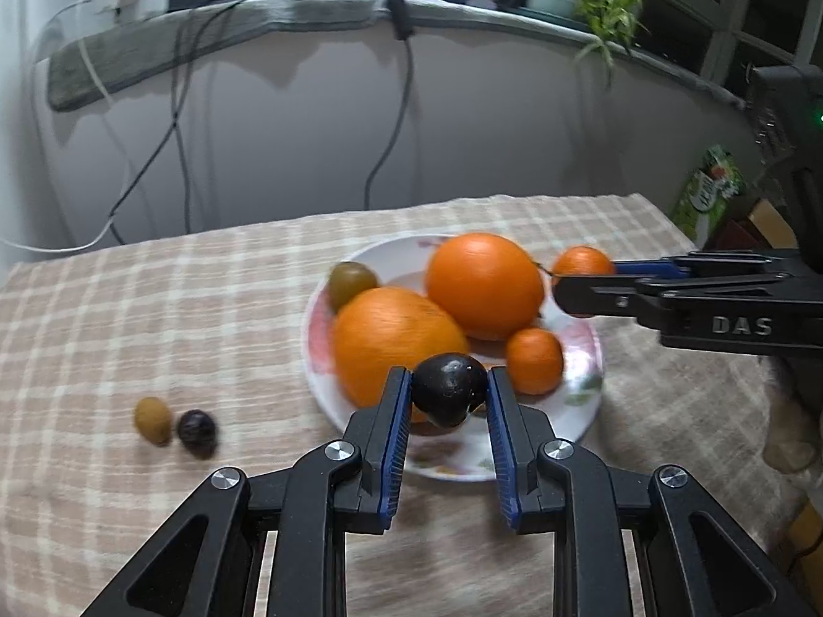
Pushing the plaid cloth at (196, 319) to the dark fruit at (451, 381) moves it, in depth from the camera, closer
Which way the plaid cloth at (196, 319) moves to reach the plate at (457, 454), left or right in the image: right.
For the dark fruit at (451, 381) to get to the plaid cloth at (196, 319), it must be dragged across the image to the left.
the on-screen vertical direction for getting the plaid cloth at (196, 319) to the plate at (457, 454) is down
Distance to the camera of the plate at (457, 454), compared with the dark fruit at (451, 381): farther.
